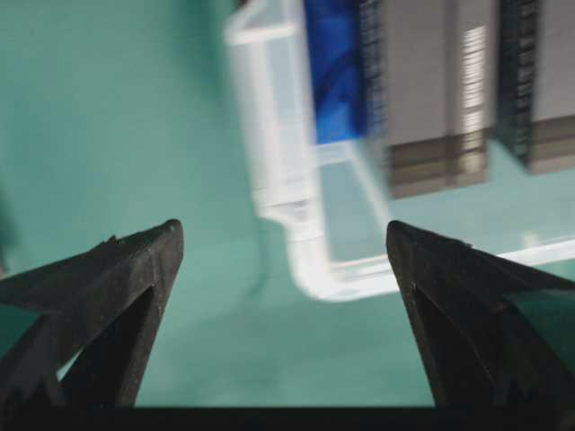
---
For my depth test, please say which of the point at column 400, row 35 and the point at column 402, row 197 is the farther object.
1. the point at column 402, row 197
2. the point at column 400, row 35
1
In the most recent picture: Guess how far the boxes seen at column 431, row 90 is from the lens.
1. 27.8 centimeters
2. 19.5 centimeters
1
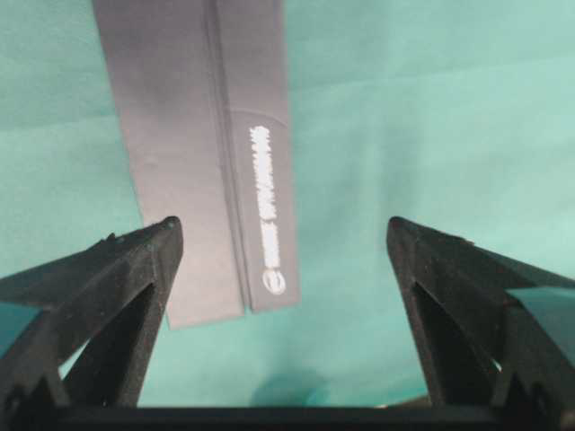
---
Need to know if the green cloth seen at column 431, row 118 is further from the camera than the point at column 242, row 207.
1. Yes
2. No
1
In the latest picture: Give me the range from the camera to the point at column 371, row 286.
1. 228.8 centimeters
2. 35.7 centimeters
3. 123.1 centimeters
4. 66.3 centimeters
2
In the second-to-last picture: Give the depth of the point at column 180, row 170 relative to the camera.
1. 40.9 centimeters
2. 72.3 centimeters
1
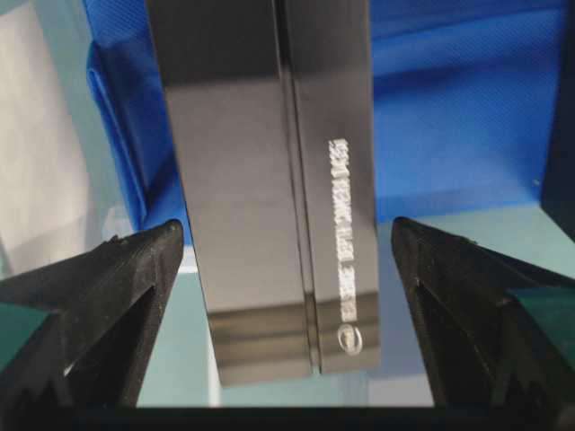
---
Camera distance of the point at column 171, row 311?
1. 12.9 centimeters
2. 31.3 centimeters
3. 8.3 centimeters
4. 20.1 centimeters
2
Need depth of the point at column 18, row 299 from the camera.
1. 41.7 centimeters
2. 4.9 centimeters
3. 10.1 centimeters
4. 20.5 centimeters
3
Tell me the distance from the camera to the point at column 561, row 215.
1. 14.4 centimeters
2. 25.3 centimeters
2
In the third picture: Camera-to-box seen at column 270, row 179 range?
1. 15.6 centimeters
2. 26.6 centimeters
1
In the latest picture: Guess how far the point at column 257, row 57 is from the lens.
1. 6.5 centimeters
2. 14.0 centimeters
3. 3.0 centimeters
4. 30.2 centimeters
2
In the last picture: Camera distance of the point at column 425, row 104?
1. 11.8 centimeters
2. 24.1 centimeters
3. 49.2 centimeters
2
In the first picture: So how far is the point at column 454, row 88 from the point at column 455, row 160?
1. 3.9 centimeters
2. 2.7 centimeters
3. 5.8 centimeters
1
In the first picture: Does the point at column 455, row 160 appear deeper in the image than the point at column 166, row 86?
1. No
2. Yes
1
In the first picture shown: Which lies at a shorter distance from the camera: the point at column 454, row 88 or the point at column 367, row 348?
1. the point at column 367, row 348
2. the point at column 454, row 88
2
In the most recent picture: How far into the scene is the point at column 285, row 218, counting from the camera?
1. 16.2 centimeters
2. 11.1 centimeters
1
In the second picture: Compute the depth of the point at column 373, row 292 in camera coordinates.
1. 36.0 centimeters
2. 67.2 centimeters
1
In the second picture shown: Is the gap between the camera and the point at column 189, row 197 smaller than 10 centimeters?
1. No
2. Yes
1
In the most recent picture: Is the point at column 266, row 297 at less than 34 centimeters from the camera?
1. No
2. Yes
2
